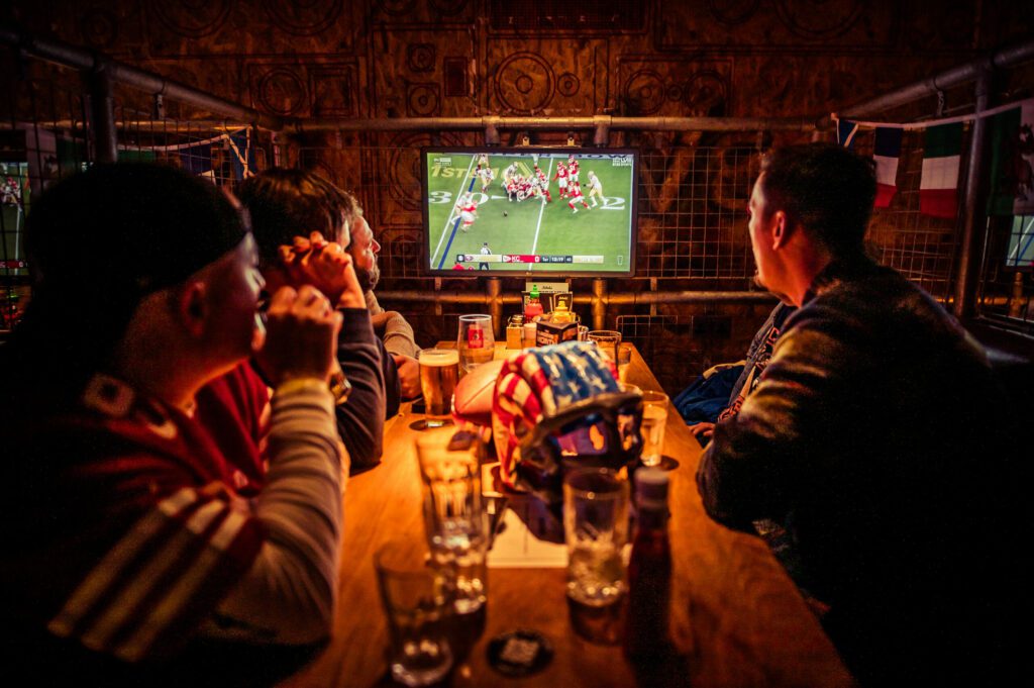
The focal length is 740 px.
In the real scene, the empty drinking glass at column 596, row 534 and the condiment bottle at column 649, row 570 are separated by 9.0 cm, point to point.
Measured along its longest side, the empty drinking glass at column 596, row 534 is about 15.9 cm.
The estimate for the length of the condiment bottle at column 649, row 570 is 22.3 cm.
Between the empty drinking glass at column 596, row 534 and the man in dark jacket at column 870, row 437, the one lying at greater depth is the man in dark jacket.
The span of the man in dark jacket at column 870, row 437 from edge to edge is 45.8 cm.
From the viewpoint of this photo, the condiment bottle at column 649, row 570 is 88.7 cm away.
